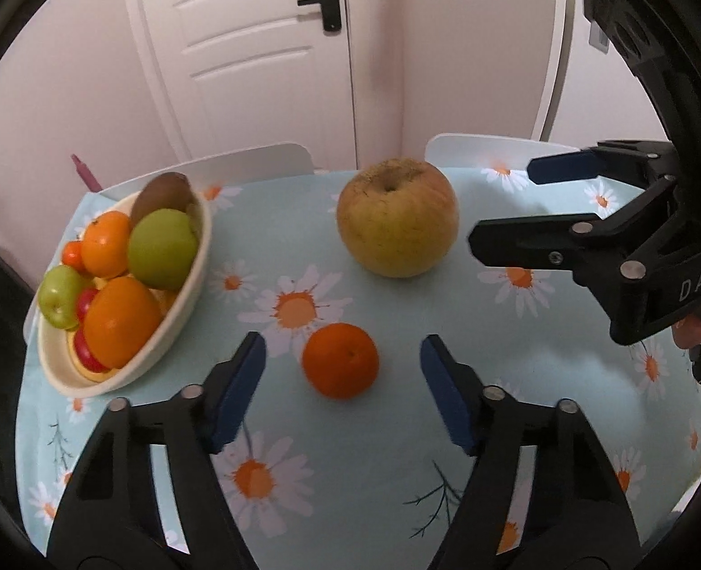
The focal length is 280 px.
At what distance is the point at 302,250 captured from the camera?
19.5 centimetres

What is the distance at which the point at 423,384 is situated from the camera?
0.449ft

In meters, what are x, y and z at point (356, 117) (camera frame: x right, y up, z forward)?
(0.026, 0.664, 0.960)

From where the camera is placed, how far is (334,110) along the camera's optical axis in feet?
3.03

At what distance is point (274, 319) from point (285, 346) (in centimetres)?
1.9

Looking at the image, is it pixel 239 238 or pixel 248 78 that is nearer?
pixel 239 238

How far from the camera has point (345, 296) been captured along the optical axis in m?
0.17

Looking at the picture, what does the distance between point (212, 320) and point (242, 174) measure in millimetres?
153

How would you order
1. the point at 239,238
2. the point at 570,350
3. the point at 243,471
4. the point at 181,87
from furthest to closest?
1. the point at 181,87
2. the point at 239,238
3. the point at 570,350
4. the point at 243,471

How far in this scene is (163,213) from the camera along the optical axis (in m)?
0.14

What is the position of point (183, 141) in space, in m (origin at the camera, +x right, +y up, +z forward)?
(-0.711, 0.601, 0.912)

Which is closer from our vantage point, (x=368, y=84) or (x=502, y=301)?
(x=502, y=301)

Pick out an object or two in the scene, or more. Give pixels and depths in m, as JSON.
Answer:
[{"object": "table", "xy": [391, 314], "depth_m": 0.163}, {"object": "bowl", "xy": [184, 301], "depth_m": 0.133}, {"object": "big apple", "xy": [397, 217], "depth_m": 0.129}, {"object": "small orange", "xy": [340, 366], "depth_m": 0.116}]

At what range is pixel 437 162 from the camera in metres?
0.23

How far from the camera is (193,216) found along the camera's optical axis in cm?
17.3

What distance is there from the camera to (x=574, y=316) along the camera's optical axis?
0.493 feet

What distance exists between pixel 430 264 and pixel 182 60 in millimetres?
1144

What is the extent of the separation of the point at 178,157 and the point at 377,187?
4.070 feet
